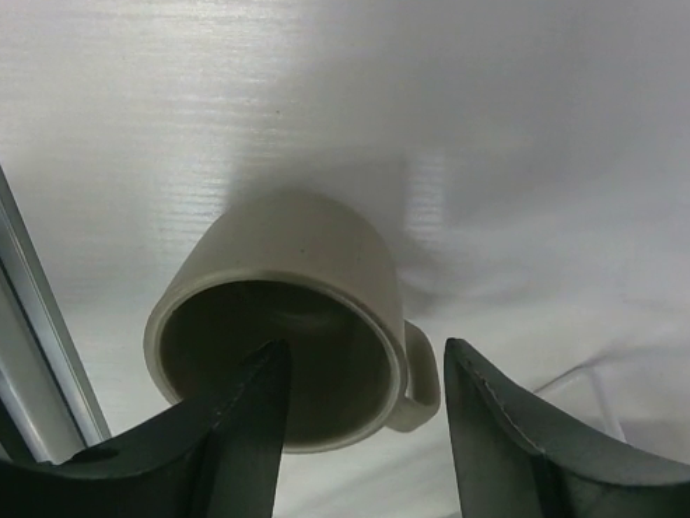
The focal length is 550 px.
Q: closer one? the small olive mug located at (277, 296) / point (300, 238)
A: point (300, 238)
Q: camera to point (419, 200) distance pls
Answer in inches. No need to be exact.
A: 6
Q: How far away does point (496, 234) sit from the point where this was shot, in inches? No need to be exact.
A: 7
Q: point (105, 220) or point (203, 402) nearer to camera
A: point (203, 402)
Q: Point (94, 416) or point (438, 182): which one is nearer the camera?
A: point (438, 182)
